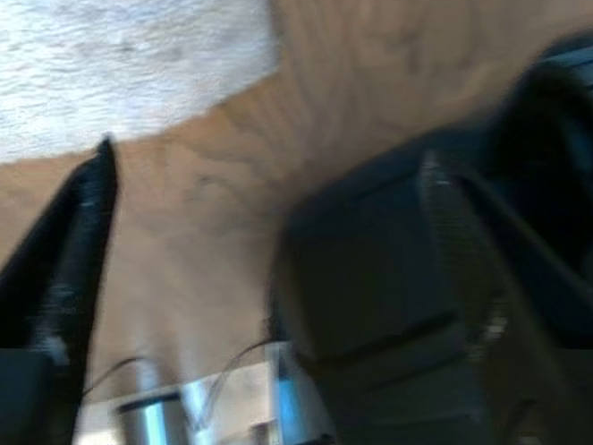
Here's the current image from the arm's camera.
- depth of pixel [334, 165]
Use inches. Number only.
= 21.5
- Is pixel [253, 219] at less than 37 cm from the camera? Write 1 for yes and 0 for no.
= 0
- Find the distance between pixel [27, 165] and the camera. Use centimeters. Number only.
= 40.2
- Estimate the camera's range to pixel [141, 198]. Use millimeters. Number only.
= 498
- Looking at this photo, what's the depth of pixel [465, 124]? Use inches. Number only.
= 21.3
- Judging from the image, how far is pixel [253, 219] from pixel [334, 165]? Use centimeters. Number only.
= 11.3
